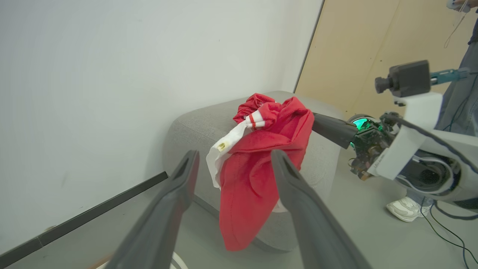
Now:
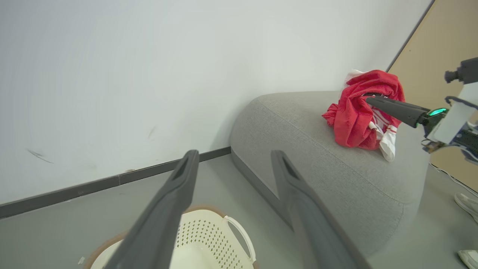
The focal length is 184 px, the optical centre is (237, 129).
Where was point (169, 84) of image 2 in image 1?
[68, 127]
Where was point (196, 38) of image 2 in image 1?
[87, 75]
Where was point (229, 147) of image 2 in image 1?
[164, 172]
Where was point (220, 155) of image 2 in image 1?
[159, 182]
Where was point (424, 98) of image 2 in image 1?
[336, 84]
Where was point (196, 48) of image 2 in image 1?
[90, 85]
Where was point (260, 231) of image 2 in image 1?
[208, 247]
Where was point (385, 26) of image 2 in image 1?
[287, 31]
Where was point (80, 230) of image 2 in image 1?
out of view
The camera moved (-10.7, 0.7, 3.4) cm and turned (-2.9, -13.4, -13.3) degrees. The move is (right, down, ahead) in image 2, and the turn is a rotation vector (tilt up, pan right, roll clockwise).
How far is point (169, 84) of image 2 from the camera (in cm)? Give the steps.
Same point in image 1: (68, 127)
Lens distortion: too large to triangulate
Depth by eye ≈ 47.1 cm
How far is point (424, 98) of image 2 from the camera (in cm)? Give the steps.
Same point in image 1: (336, 84)
Lens distortion: too large to triangulate
Depth by eye ≈ 130.2 cm
